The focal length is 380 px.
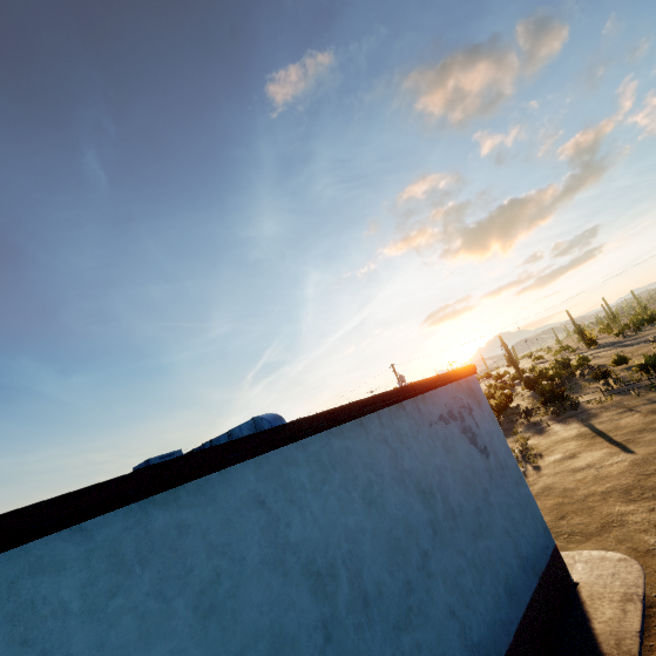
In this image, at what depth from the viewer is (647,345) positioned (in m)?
46.3

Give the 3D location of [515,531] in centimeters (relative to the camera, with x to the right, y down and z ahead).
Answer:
(376, 408, 756)

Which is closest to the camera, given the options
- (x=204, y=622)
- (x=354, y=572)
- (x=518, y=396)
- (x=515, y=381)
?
(x=204, y=622)

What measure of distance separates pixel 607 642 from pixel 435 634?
3627 mm

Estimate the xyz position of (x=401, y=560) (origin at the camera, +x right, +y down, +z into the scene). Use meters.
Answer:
(1.03, 3.24, 5.29)

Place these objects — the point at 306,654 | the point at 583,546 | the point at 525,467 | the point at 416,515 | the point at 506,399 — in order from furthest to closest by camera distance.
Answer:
1. the point at 506,399
2. the point at 525,467
3. the point at 583,546
4. the point at 416,515
5. the point at 306,654

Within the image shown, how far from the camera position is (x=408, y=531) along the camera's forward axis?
5621mm

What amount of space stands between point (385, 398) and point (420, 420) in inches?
41.9

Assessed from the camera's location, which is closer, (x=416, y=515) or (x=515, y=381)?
(x=416, y=515)

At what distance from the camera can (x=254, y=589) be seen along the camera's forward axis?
152 inches

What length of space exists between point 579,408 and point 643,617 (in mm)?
23090

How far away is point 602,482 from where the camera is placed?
12.7m

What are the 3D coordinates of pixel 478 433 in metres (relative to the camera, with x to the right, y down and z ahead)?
(3.30, 2.35, 8.26)

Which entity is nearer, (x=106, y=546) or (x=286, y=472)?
(x=106, y=546)

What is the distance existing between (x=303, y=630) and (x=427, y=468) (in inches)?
130

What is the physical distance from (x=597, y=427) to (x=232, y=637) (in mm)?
22465

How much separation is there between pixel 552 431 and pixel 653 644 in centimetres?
1900

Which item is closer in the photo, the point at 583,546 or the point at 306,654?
the point at 306,654

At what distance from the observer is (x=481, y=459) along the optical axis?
7.88 meters

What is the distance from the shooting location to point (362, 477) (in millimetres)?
5463

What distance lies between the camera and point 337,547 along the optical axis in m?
4.70

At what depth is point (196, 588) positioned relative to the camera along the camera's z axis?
3.53 meters

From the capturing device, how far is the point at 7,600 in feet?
8.99
